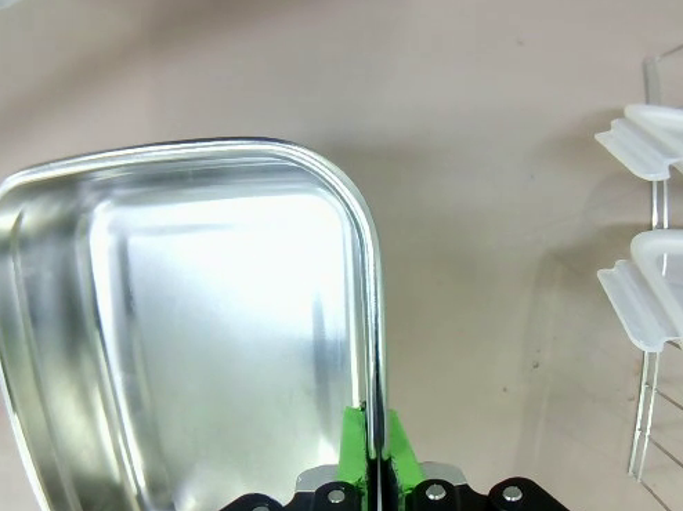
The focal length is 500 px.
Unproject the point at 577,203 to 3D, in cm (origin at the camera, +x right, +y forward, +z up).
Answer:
(14.0, 27.7, 3.2)

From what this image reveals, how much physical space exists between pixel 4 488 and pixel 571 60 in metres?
0.653

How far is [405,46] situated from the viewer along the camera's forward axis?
0.286 meters

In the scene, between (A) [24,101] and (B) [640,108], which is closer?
(B) [640,108]

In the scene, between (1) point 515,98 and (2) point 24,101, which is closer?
(1) point 515,98

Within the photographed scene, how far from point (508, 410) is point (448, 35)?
237 mm

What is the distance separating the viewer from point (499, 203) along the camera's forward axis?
0.941 feet

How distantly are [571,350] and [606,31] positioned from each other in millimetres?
199

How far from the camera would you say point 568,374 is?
29.0 centimetres

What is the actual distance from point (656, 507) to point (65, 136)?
52.7 centimetres

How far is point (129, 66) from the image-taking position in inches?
12.79

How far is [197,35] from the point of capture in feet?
1.022

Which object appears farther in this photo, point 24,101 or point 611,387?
point 24,101

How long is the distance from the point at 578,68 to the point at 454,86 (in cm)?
7.8

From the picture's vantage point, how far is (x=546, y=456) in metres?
0.300

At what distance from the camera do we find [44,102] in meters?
0.345

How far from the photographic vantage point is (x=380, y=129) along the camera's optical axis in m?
0.296

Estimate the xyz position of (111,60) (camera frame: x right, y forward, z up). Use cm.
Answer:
(-16.8, 32.8, 14.7)

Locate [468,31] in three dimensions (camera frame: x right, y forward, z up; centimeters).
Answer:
(7.6, 27.7, 13.5)

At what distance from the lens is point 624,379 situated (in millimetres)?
282

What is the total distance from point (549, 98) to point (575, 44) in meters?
0.040
